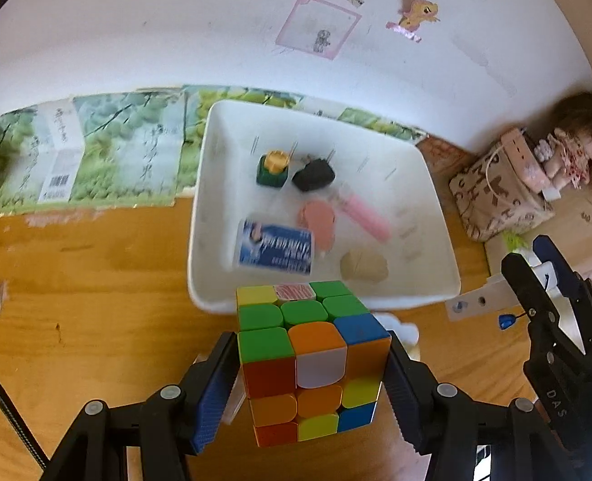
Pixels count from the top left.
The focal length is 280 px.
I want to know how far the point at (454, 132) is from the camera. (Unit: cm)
39.4 centimetres
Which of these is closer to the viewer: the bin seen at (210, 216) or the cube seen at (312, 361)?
the cube
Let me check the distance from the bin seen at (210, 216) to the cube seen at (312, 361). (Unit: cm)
26.2 centimetres
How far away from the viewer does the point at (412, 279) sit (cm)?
37.4 centimetres
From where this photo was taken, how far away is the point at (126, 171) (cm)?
30.7 centimetres
